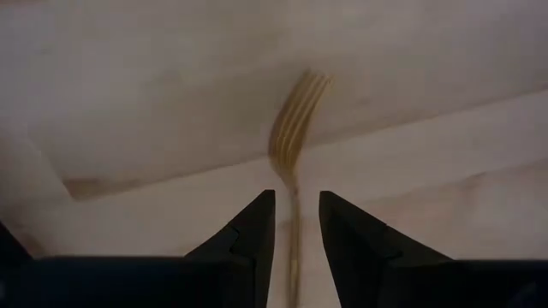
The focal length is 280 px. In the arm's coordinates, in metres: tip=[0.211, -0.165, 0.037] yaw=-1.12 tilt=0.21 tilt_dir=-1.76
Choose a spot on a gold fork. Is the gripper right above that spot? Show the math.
Gold fork: pixel (289, 128)
Going straight down, the gripper lands at: (278, 149)
Offset right in the picture ≈ 0.006 m
Offset up in the picture ≈ 0.012 m
Picture right, in the arm's axes = (cos(yaw), sin(yaw)) = (cos(-1.12), sin(-1.12)) = (0.436, -0.900)
Picture up, in the arm's axes = (-sin(yaw), cos(yaw)) = (0.900, 0.436)
Move = offset right · picture right + offset up · picture up = 0.006 · (0.436, -0.900) + 0.012 · (0.900, 0.436) = (0.013, 0.000) m
Goal = tip + move = (0.211, -0.165) + (0.013, 0.000) = (0.224, -0.165) m
Distance to move = √(0.013² + 0.000²) = 0.013 m
Lined up (within 0.02 m)? 0.013 < 0.02, so yes
